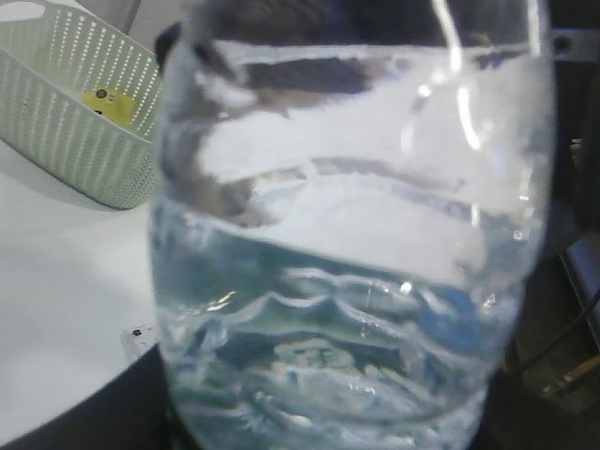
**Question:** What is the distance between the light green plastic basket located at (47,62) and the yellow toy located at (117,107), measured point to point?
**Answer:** 3.2 in.

